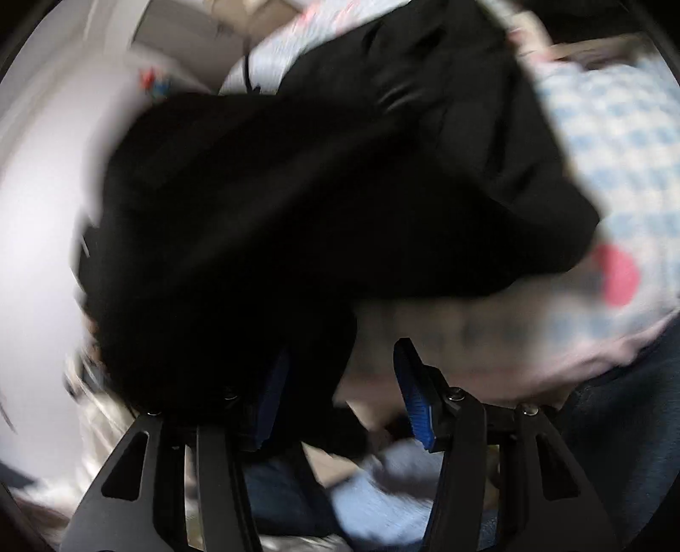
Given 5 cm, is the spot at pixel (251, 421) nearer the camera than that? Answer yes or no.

No

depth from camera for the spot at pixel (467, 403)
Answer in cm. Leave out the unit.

6.9

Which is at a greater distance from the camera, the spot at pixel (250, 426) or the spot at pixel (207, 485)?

spot at pixel (250, 426)

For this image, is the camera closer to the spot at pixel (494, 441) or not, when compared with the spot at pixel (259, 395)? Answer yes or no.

Yes

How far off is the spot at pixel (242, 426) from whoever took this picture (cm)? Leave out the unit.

6.5

